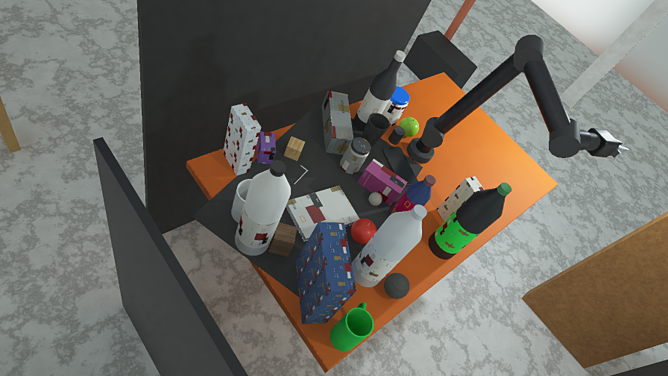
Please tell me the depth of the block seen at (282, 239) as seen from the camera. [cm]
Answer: Roughly 102.9 cm from the viewpoint.
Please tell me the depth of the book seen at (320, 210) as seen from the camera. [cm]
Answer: Roughly 118.0 cm from the viewpoint.
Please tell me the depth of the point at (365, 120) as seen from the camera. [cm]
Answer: Roughly 140.8 cm from the viewpoint.
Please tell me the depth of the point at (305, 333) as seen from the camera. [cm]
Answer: Roughly 99.0 cm from the viewpoint.
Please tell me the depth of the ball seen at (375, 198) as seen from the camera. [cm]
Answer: Roughly 124.6 cm from the viewpoint.
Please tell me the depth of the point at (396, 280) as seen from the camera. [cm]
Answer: Roughly 107.7 cm from the viewpoint.
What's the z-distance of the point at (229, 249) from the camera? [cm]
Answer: Estimated at 194.3 cm.
